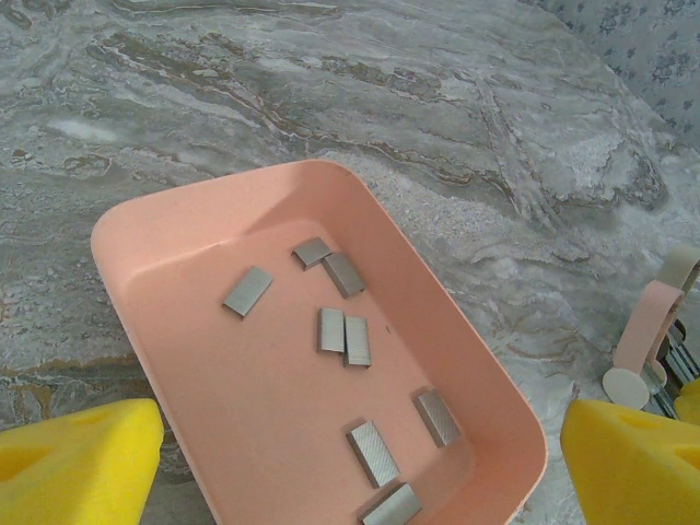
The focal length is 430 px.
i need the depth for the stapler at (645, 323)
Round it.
Estimated at 24 centimetres.
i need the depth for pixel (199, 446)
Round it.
Estimated at 17 centimetres.
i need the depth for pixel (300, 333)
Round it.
Estimated at 22 centimetres.
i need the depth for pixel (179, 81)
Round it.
Estimated at 28 centimetres.
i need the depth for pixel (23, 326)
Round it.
Estimated at 17 centimetres.
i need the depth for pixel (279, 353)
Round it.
Estimated at 21 centimetres.
